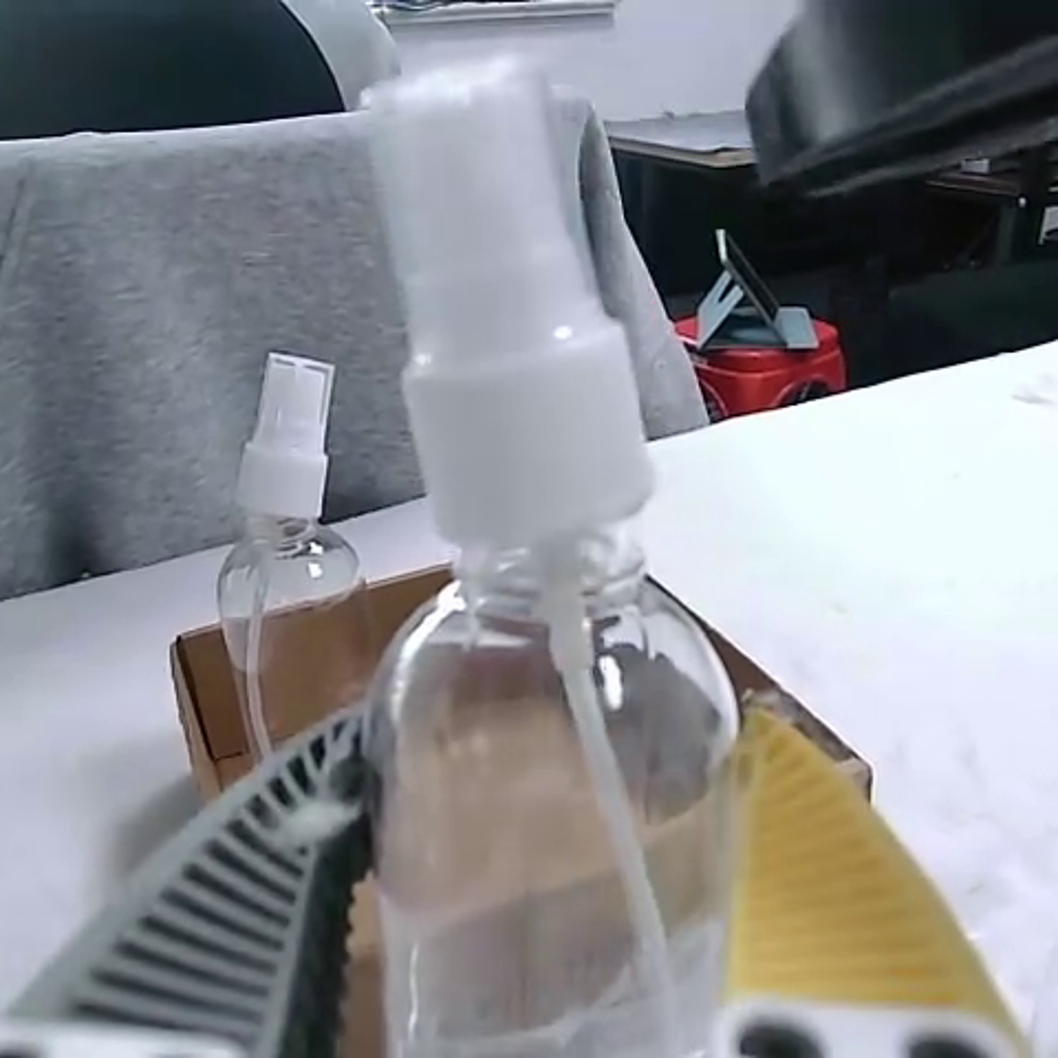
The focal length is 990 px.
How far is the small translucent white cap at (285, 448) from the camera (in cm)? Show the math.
Actual size ≈ 4.4 cm
Edge pixels: (276, 513), (300, 358)
Apparent size = √((300 - 276)² + (513 - 358)²) = 157 px
Distance = focal length · actual size / apparent size = 990 · 4.4 / 157 = 27.7 cm
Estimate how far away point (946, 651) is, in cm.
39.3
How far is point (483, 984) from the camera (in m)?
0.11
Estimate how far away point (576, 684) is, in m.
0.10
